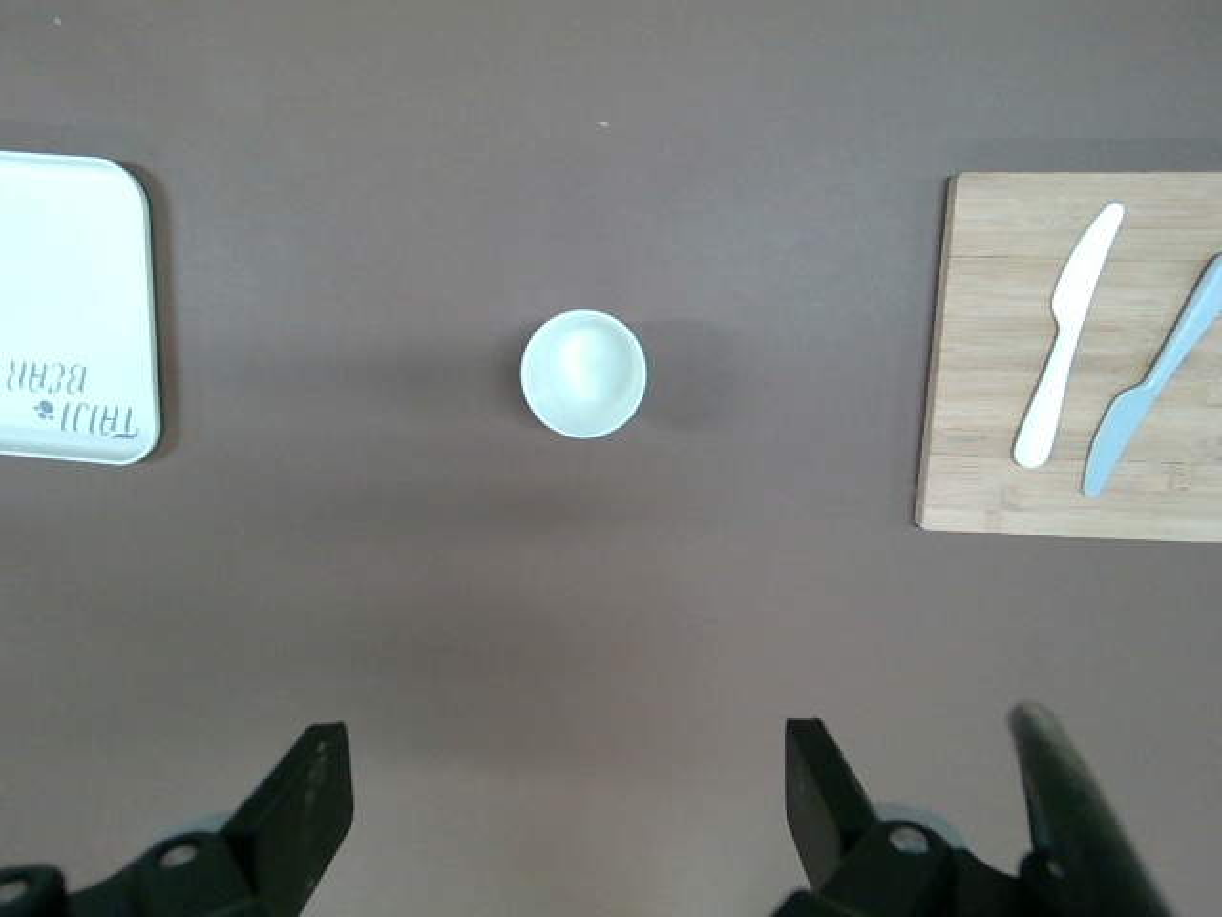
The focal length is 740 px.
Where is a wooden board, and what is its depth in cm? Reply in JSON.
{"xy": [1016, 228], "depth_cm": 47.2}
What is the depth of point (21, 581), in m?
0.59
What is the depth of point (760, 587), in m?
0.55
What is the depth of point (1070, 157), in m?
0.47
